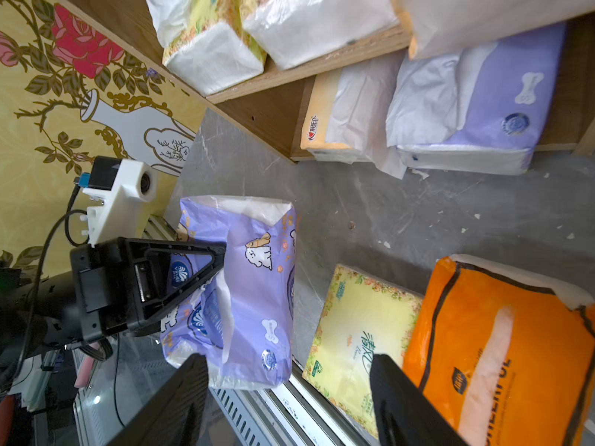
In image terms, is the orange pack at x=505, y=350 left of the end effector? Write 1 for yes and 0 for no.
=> 0
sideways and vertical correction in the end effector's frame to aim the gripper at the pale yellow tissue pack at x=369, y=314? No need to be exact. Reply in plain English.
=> You'd move 0.08 meters to the right and 0.09 meters down.
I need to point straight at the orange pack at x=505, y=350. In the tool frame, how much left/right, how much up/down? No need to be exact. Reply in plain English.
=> The sideways and vertical offset from the gripper's axis to the orange pack at x=505, y=350 is 0.15 meters to the right and 0.06 meters down.
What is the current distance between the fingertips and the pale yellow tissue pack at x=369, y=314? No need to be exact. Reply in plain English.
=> My estimate: 0.17 meters.
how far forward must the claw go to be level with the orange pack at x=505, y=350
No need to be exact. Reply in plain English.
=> Roughly 0.05 meters.
